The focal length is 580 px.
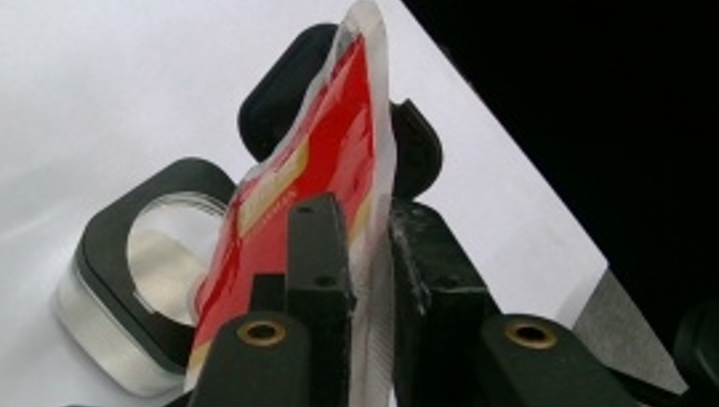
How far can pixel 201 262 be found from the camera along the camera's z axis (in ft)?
1.02

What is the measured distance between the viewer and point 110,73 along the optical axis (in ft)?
1.08

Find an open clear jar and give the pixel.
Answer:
(137, 288)

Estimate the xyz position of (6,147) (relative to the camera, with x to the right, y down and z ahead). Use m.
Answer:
(-0.178, -0.029, 0.277)

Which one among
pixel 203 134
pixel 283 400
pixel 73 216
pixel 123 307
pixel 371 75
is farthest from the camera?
pixel 203 134

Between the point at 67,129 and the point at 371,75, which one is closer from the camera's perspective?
the point at 371,75

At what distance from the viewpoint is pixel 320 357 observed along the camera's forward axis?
0.08 meters

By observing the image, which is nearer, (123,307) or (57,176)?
(123,307)

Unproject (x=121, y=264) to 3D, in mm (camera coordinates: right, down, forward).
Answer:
(-88, 23, 205)

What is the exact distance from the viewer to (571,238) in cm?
51.1

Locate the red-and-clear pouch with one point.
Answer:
[323,168]

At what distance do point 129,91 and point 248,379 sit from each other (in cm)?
30.6

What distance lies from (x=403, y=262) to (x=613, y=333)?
1558 millimetres

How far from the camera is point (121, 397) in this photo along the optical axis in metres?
0.26

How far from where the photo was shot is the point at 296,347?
7.0 cm

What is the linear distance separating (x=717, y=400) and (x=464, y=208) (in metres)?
0.20

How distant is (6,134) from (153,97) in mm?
86

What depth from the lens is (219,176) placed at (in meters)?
0.24

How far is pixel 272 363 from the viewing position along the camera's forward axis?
6.7 centimetres
